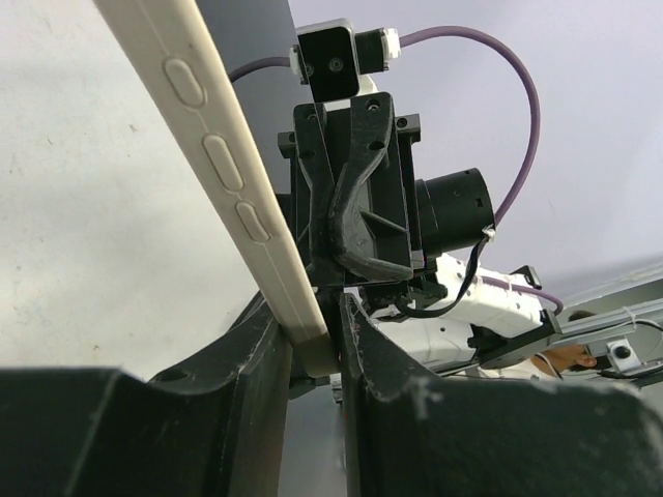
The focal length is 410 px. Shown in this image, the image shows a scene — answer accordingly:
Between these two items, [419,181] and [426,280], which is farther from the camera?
[426,280]

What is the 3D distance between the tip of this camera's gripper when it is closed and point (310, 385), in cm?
41.7

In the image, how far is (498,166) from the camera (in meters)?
0.755

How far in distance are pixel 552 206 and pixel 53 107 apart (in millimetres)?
807

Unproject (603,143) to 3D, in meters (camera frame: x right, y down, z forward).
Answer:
(0.489, -0.196, 0.718)

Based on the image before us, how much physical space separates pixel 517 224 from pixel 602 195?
0.157 m

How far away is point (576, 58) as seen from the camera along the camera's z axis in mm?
670

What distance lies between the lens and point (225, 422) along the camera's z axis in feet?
0.194

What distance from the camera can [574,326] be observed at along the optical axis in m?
0.761

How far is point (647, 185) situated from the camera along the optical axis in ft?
2.428

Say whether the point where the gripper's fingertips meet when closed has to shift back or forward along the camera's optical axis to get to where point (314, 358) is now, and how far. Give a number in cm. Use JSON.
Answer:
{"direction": "back", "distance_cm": 2.4}

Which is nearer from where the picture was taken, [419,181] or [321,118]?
[321,118]

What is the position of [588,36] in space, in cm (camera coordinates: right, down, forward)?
(42.3, -35.3, 65.6)

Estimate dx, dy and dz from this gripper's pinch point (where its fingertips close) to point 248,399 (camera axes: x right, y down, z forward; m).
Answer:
(-0.010, 0.009, -0.076)

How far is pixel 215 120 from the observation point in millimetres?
65

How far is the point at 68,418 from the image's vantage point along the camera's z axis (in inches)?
1.25

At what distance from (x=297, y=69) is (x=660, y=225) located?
0.834 meters

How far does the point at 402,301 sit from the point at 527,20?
587 mm

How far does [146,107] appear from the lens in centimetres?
60.7

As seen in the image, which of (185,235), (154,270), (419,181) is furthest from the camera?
(185,235)

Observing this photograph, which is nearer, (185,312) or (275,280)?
(275,280)

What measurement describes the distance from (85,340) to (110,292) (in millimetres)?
61

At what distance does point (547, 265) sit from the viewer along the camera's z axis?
2.719ft

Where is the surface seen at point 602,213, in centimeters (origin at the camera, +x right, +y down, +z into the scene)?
(52.1, -7.5, 76.9)

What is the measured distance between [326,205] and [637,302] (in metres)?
0.907

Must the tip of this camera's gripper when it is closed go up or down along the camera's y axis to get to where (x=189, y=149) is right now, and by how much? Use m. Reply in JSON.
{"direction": "up", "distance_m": 0.035}

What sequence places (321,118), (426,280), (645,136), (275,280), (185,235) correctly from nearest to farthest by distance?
(275,280)
(321,118)
(426,280)
(185,235)
(645,136)
